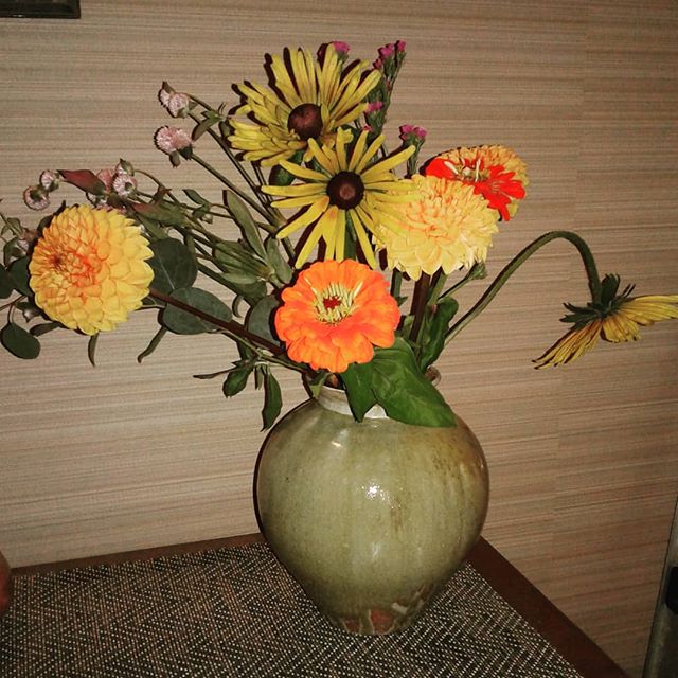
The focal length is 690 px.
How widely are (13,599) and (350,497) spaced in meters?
0.44

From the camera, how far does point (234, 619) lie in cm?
76

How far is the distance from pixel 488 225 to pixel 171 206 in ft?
1.02

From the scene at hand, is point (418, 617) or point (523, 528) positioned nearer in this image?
point (418, 617)

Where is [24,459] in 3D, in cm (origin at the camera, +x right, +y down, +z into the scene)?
(-41, 16, 91)

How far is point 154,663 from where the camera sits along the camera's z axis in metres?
0.70

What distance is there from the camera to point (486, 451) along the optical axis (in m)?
1.10

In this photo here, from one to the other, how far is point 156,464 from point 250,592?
24 centimetres

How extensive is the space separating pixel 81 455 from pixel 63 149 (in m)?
0.39

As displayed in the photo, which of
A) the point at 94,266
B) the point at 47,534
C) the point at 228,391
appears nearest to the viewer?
the point at 94,266

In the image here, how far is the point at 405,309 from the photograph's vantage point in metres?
0.97

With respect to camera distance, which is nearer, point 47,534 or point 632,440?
point 47,534

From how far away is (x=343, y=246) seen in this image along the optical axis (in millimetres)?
605

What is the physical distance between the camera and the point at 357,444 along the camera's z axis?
64cm

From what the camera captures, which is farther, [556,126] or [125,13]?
[556,126]

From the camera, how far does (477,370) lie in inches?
41.4

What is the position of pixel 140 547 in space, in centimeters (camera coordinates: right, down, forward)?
(-28, 30, 99)

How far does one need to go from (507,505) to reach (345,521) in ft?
1.94

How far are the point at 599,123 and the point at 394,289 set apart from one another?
1.66 ft

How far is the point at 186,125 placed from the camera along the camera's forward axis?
85cm

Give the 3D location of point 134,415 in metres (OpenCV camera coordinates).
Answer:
(-0.27, 0.10, 0.93)

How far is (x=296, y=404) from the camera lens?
98 cm

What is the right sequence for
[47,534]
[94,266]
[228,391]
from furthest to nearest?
[47,534], [228,391], [94,266]
